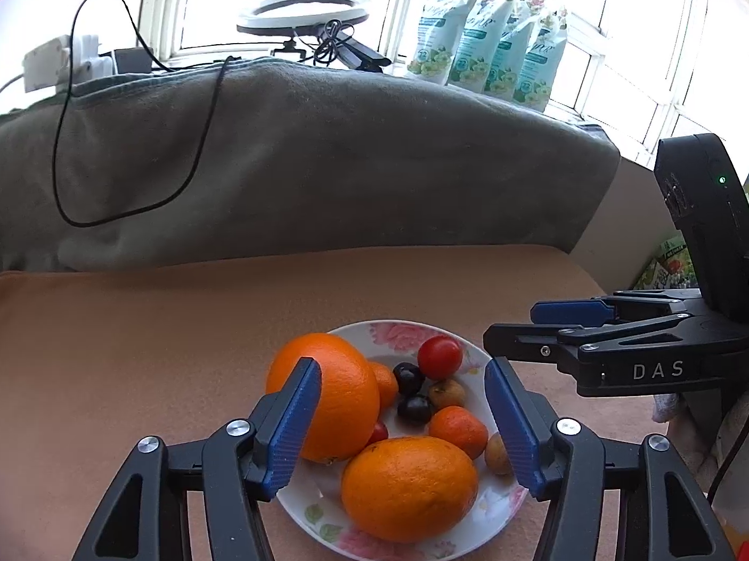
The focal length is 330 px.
Which one is closer to the lens, the plate at pixel <310, 497> or the red tomato at pixel <440, 355>, in this image?
=> the plate
Looking at the picture, what's the actual width of the red tomato at pixel <440, 355>, in cm?
=> ~3.3 cm
